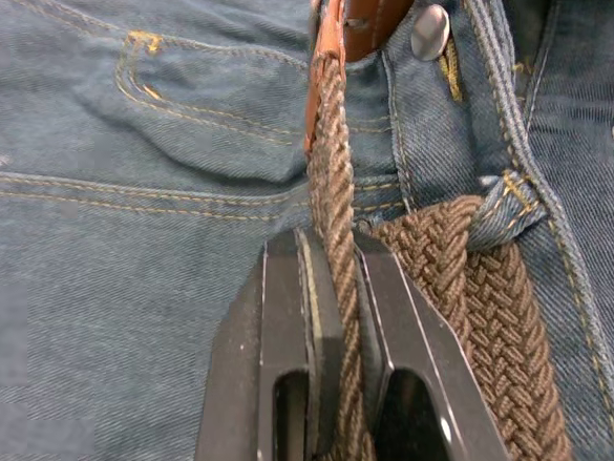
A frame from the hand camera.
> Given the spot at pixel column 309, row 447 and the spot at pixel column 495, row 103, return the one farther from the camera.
The spot at pixel column 495, row 103
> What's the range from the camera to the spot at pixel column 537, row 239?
9.2cm
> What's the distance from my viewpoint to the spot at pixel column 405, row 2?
11.4cm
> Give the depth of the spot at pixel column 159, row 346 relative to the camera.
13.4cm
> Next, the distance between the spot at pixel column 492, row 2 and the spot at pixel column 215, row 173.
10.6cm
